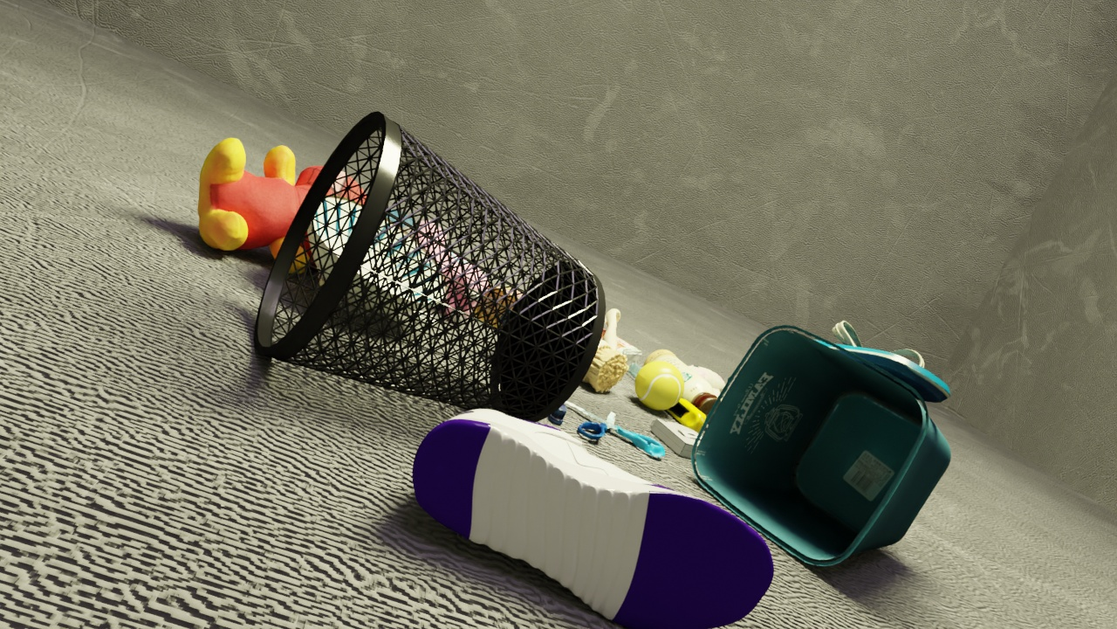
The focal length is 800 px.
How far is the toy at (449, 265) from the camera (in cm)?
106.4
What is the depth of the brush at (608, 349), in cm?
112.0
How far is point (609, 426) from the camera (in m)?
0.863
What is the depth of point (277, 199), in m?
0.874
